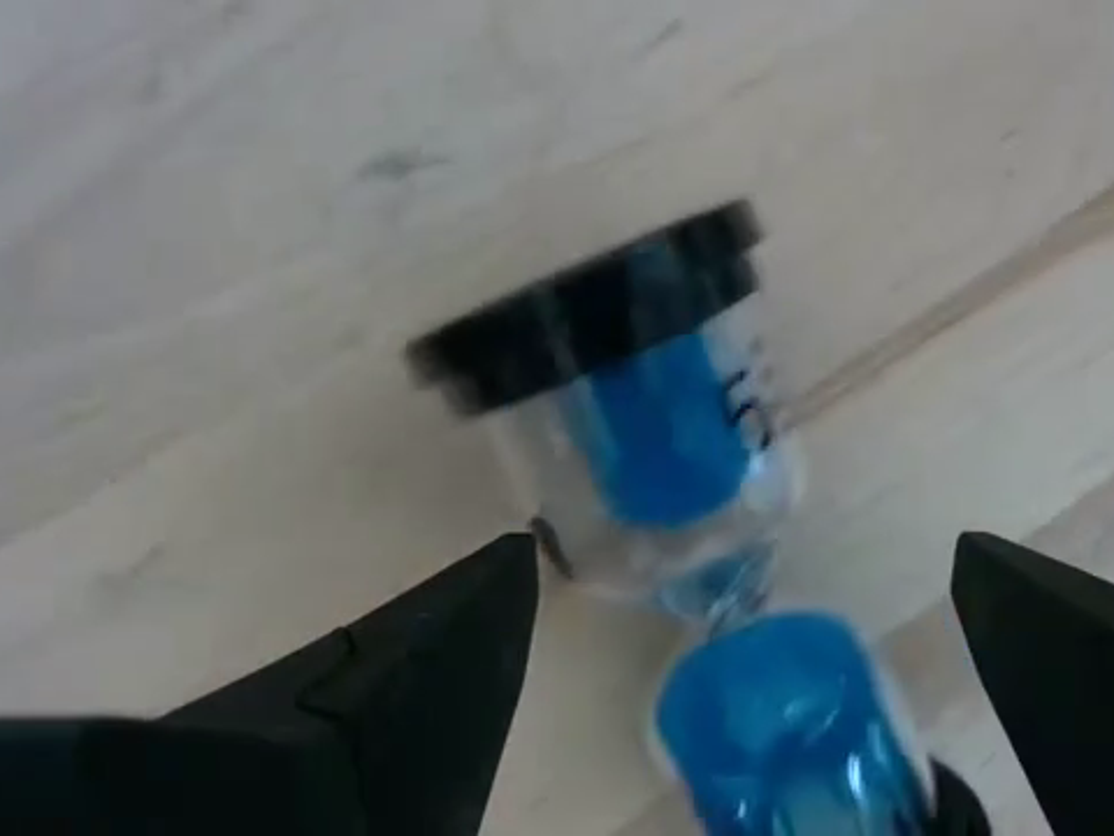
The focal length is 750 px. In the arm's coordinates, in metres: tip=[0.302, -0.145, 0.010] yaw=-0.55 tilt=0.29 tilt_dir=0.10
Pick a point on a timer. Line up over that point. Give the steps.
Timer: at (667, 512)
Spot straight below the gripper: (725, 540)
Gap right in the picture ~ -0.011 m
Gap up in the picture ~ 0.007 m
Picture right, in the arm's axes = (cos(yaw), sin(yaw)) = (cos(-0.55), sin(-0.55)) = (0.853, -0.523)
Picture up, in the arm's axes = (-sin(yaw), cos(yaw)) = (0.523, 0.853)
Move = gap right * picture right + gap up * picture up = -0.011 * (0.853, -0.523) + 0.007 * (0.523, 0.853) = (-0.006, 0.012) m
Target = tip + move = (0.302, -0.145) + (-0.006, 0.012) = (0.296, -0.133) m
Distance to move = sqrt((-0.006)**2 + 0.012**2) = 0.013 m
Lined up to begin with (within 0.02 m)? 0.013 < 0.02, so yes
